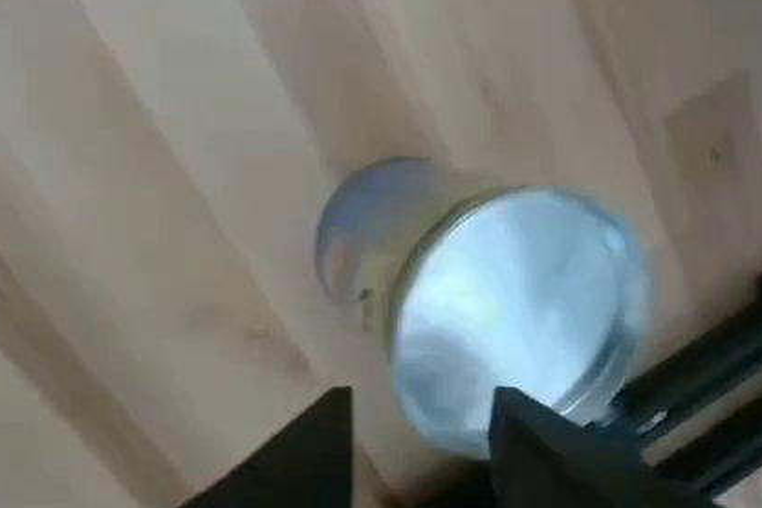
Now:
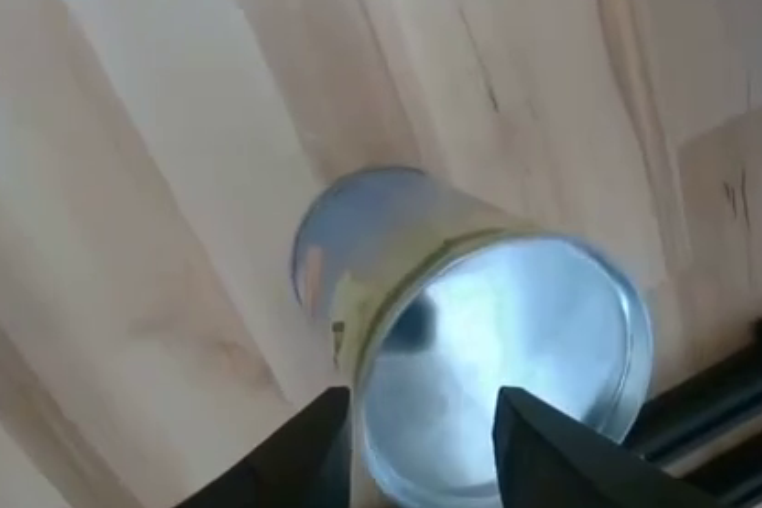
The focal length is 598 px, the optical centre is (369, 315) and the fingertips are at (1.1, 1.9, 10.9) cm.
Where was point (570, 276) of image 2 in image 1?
[561, 225]
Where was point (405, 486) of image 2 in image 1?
[455, 434]
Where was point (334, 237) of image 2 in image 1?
[354, 220]
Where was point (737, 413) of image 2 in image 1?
[751, 363]
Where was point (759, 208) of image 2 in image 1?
[750, 170]
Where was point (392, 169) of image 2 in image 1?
[400, 160]
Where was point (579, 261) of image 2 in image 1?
[569, 210]
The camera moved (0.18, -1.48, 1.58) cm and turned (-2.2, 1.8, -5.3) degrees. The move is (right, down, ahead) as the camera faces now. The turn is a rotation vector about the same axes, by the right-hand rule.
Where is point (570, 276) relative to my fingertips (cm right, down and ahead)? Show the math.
Same point in image 1: (561, 225)
Lens distortion: small
Corrected for the turn = (561, 225) rotated by (2.2, -1.8, 5.3) degrees = (550, 220)
Parallax in y = 220 - 276 = -56 px
Pixels from centre = 220 - 315 = -95 px
Depth = (focal length × move down - pixels from centre × move ahead) / parallax = (598 × (-1.48) - (-95) × 1.58) / (-56) = (-885.04 - (-150.1)) / (-56) = -734.94 / (-56) = 13.1 cm
Right of the camera = (x - centre x) × depth / focal length = (570 - 369) × 13.1 / 598 = 4.4 cm
Down from the camera = (y - centre y) × depth / focal length = (276 - 315) × 13.1 / 598 = -0.9 cm
Offset = (right, down, depth) - fingertips = (4.4, -0.9, 13.1) - (1.1, 1.9, 10.9) = (3.3, -2.8, 2.2) cm
Is that point where the fingertips would close? no
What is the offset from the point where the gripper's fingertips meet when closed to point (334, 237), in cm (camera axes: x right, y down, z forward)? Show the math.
Same point in image 1: (354, 220)
Lens distortion: small
Corrected for the turn = (354, 220) rotated by (2.2, -1.8, 5.3) degrees = (345, 194)
Parallax in y = 194 - 237 = -43 px
Pixels from centre = 194 - 315 = -121 px
Depth = (focal length × move down - pixels from centre × move ahead) / parallax = (598 × (-1.48) - (-121) × 1.58) / (-43) = (-885.04 - (-191.18)) / (-43) = -693.86 / (-43) = 16.1 cm
Right of the camera = (x - centre x) × depth / focal length = (334 - 369) × 16.1 / 598 = -0.9 cm
Down from the camera = (y - centre y) × depth / focal length = (237 - 315) × 16.1 / 598 = -2.1 cm
Offset = (right, down, depth) - fingertips = (-0.9, -2.1, 16.1) - (1.1, 1.9, 10.9) = (-2.0, -4.0, 5.2) cm
Is that point where the fingertips would close? no
